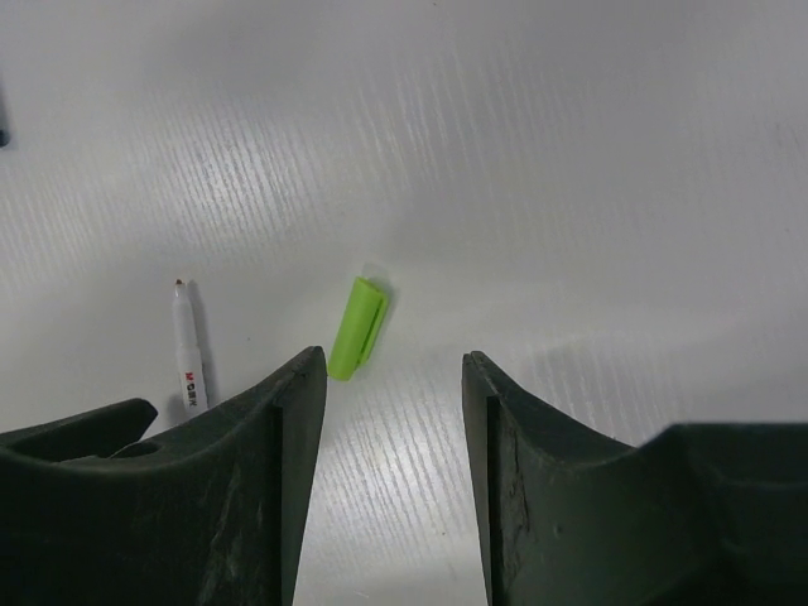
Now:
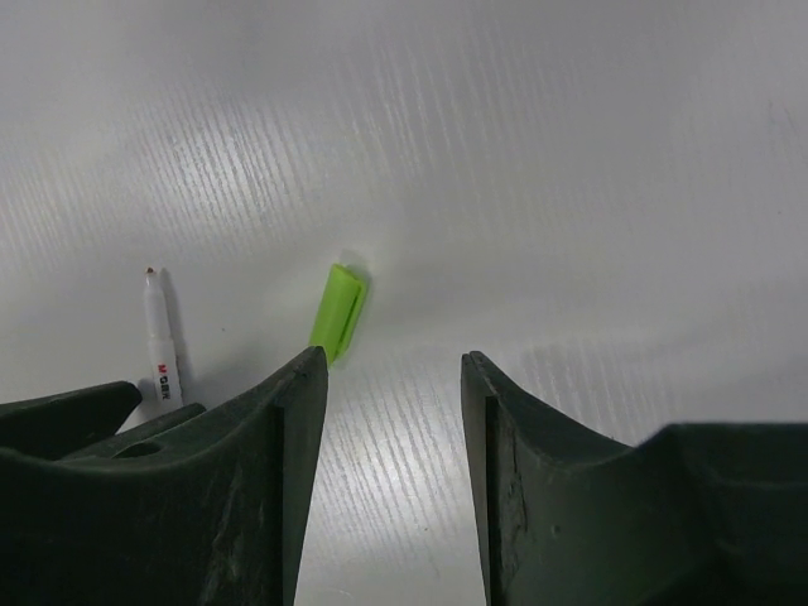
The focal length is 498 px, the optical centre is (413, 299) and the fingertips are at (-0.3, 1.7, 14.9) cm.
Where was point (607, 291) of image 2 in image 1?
[619, 301]
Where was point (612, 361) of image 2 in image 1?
[625, 369]
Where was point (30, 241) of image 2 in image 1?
[64, 254]
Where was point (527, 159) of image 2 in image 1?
[542, 176]
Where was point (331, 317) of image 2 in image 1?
[353, 328]
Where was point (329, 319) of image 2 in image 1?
[351, 329]
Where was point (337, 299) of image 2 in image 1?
[360, 311]
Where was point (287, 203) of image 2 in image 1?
[311, 218]
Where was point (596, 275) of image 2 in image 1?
[608, 286]
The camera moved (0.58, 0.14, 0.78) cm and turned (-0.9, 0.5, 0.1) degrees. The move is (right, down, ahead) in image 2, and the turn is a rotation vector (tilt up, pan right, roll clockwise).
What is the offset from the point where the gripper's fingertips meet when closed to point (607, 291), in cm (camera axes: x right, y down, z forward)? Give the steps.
Match in image 1: (619, 301)
Lens distortion: small
With the camera's turn undone = (619, 301) rotated by (0.9, -0.5, -0.1) degrees = (614, 293)
Shift in x = 614 − 607 = 7 px, too small to triangulate
Depth by eye ≈ 17.1 cm
Right of the camera = (x − centre x) × depth / focal length = (607 − 413) × 17.1 / 498 = 6.7 cm
Down from the camera = (y − centre y) × depth / focal length = (291 − 299) × 17.1 / 498 = -0.3 cm
From the fingertips = (right, down, depth) − fingertips = (6.7, -0.3, 17.1) − (-0.3, 1.7, 14.9) = (7.0, -2.0, 2.2) cm
If I closed now, would that point be between the fingertips? no
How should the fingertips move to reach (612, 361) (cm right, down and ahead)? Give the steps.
Match in image 1: (625, 369)
Lens distortion: small
With the camera's turn undone = (625, 369) rotated by (0.9, -0.5, -0.1) degrees = (620, 360)
Shift in x = 620 − 612 = 8 px, too small to triangulate
Depth by eye ≈ 17.5 cm
Right of the camera = (x − centre x) × depth / focal length = (612 − 413) × 17.5 / 498 = 7.0 cm
Down from the camera = (y − centre y) × depth / focal length = (361 − 299) × 17.5 / 498 = 2.2 cm
From the fingertips = (right, down, depth) − fingertips = (7.0, 2.2, 17.5) − (-0.3, 1.7, 14.9) = (7.3, 0.5, 2.6) cm
If I closed now, would that point be between the fingertips? no
